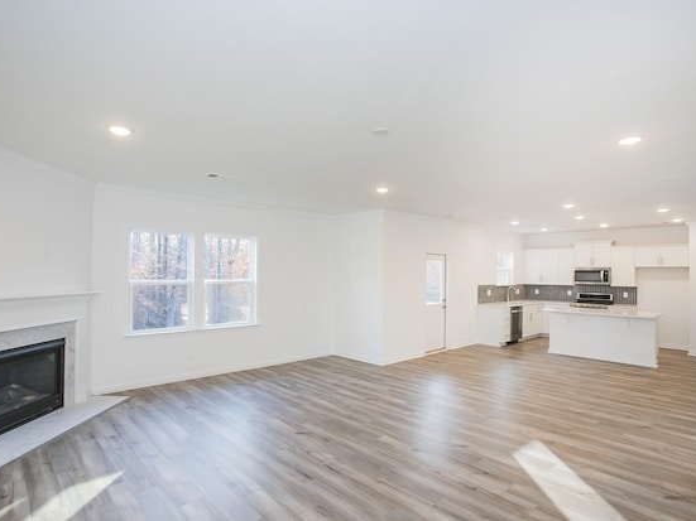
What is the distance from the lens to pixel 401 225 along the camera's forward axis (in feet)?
24.1

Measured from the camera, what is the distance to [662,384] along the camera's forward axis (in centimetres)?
595

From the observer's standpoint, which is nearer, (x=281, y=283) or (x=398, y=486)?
(x=398, y=486)

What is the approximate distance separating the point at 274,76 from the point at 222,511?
2734 millimetres

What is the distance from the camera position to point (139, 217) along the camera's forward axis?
18.2ft

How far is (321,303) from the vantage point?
303 inches

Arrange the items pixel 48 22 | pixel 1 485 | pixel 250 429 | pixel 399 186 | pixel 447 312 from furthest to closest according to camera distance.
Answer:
1. pixel 447 312
2. pixel 399 186
3. pixel 250 429
4. pixel 1 485
5. pixel 48 22

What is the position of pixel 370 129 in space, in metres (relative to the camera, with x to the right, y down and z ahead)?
(0.17, -0.99, 3.12)

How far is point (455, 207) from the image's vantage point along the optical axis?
6.77 m

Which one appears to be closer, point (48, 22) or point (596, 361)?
point (48, 22)

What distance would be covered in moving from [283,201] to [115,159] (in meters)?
2.51

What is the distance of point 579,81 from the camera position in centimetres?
237

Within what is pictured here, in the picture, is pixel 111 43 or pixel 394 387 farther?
pixel 394 387

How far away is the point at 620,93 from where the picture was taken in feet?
8.28

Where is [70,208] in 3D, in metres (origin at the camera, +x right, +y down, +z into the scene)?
(-3.23, -0.60, 4.81)

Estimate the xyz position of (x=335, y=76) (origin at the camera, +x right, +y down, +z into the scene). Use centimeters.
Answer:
(-7, -103, 231)

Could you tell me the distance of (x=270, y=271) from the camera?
6931mm

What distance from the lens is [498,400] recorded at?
512cm

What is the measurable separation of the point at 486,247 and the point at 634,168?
5379 mm

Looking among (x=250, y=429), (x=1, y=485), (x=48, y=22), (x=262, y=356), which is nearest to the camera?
(x=48, y=22)

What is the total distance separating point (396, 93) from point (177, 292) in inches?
184

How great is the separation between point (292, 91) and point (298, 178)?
2253 millimetres

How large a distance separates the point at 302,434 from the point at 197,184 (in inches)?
127
